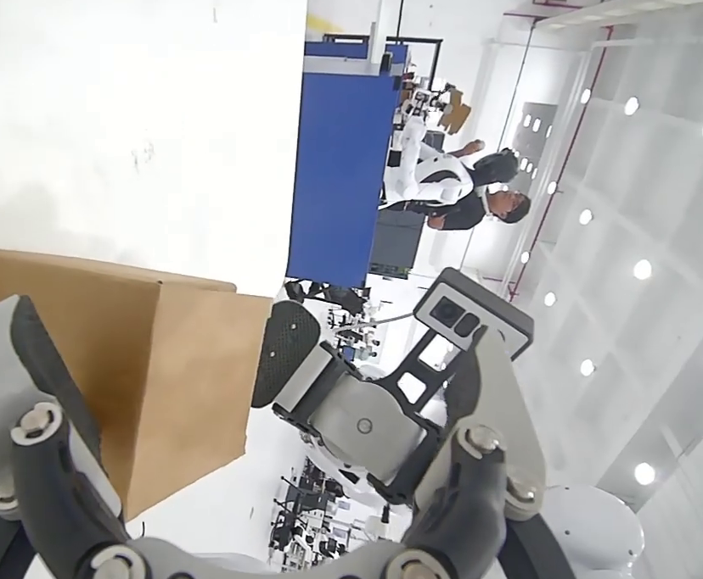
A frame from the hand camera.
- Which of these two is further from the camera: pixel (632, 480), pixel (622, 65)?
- Pixel (622, 65).
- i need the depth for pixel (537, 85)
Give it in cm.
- About 714 cm.
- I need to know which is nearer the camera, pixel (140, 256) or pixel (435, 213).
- Pixel (140, 256).
